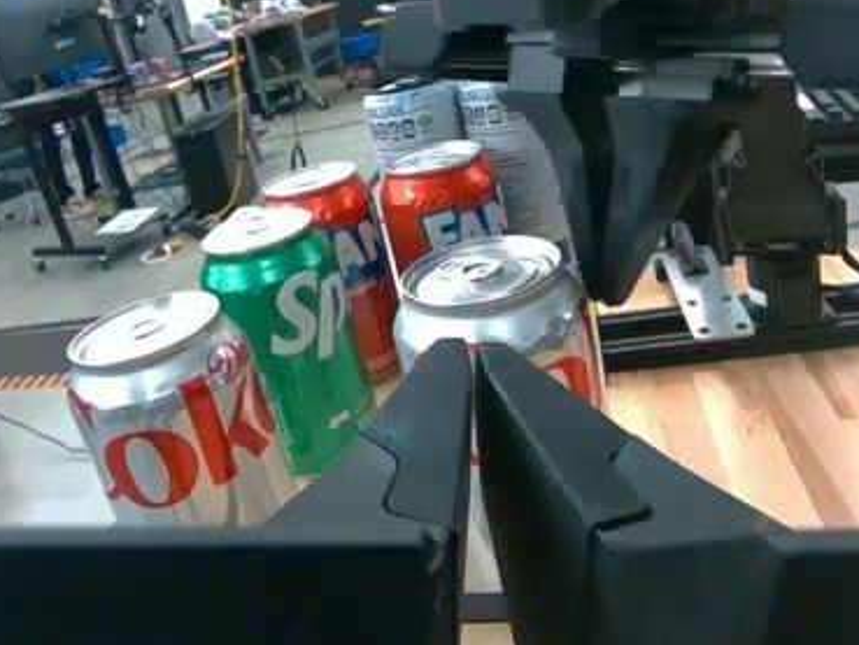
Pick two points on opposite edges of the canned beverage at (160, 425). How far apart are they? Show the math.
Physical size ≈ 5.9 cm
Edges: (90, 450), (262, 390)
Size in the image = √((262 − 90)² + (450 − 390)²) = 182 px
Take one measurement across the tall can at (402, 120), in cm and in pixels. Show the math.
Physical size ≈ 5.1 cm
Edges: (372, 131), (456, 103)
Size in the image = √((456 − 372)² + (131 − 103)²) = 89 px
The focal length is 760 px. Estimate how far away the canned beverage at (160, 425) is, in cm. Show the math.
Distance = focal length × physical size / size in the image = 760 × 5.9 / 182 = 24.6 cm
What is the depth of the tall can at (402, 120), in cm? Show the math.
Distance = focal length × physical size / size in the image = 760 × 5.1 / 89 = 43.6 cm
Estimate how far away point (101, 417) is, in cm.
24.4
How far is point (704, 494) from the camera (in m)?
0.06
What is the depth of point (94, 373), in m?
0.25
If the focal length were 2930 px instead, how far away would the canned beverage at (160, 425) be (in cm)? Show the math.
Distance = focal length × physical size / size in the image = 2930 × 5.9 / 182 = 95.0 cm
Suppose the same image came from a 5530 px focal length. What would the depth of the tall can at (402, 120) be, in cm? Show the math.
Distance = focal length × physical size / size in the image = 5530 × 5.1 / 89 = 316.9 cm
